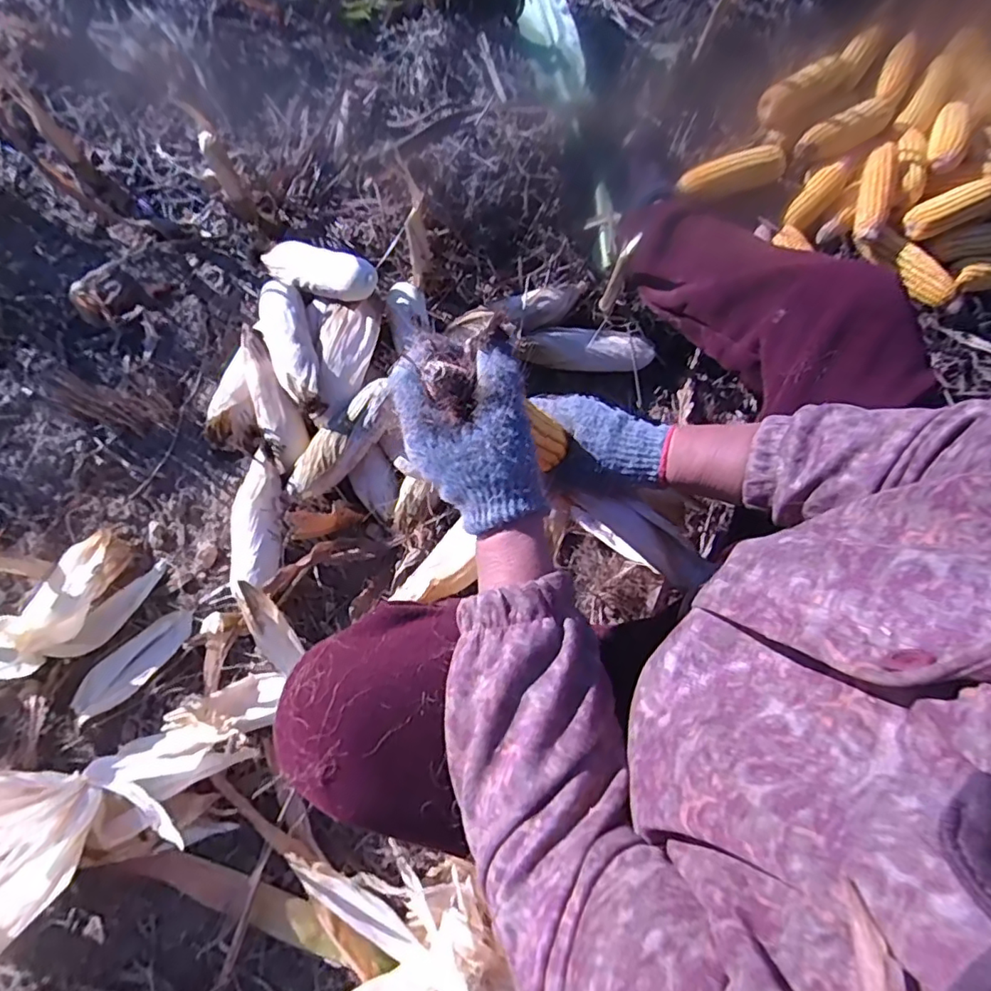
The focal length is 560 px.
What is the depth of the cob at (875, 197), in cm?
91.0
